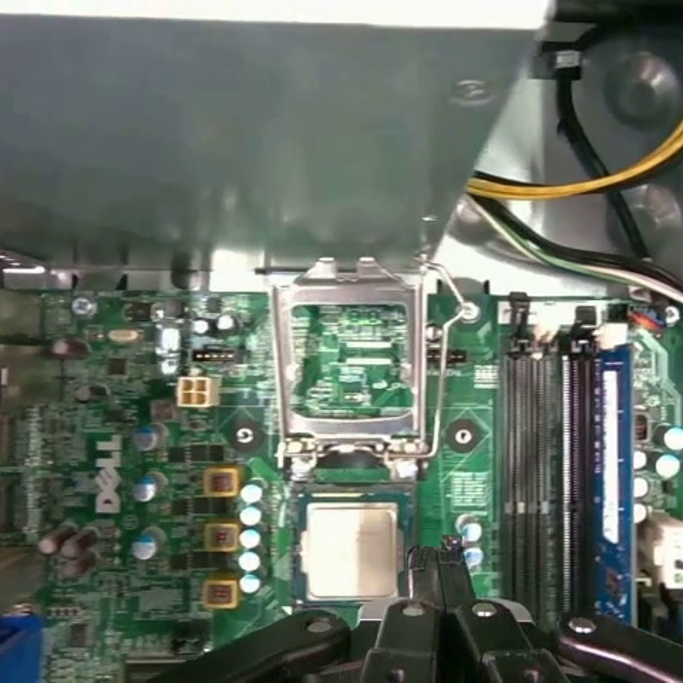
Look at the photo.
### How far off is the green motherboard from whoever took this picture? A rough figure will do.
193 millimeters

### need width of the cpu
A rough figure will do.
33 millimeters

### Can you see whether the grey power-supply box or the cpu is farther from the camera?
The cpu

